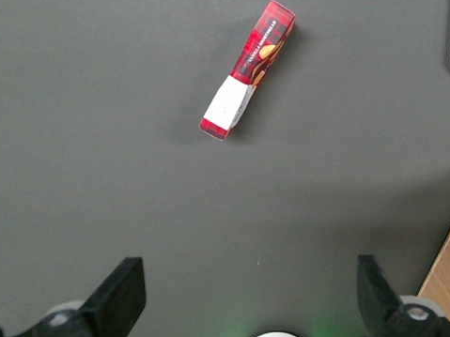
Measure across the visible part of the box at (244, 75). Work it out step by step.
Physical size ≈ 21.0 cm
Opposite edges: (210, 135), (284, 8)
Apparent size = √((284 - 210)² + (135 - 8)²) = 147 px
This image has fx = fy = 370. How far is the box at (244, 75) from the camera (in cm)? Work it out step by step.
Distance = focal length × physical size / apparent size = 370 × 21.0 / 147 = 52.9 cm
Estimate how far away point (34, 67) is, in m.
0.62
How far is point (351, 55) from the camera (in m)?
0.61
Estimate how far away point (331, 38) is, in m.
0.61
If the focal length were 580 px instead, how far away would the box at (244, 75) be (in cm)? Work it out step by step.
Distance = focal length × physical size / apparent size = 580 × 21.0 / 147 = 82.9 cm
